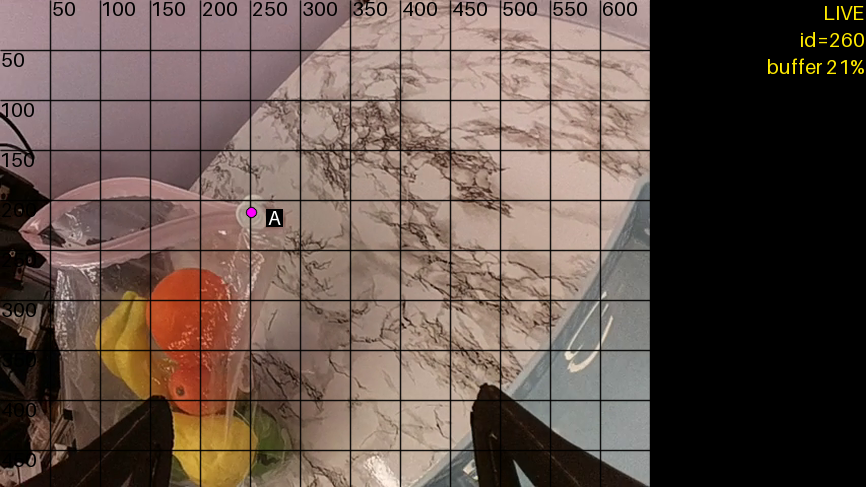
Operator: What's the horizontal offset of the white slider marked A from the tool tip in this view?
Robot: Left 3.2 cm.
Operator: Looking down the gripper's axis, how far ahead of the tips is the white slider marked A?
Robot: About 9.5 cm.
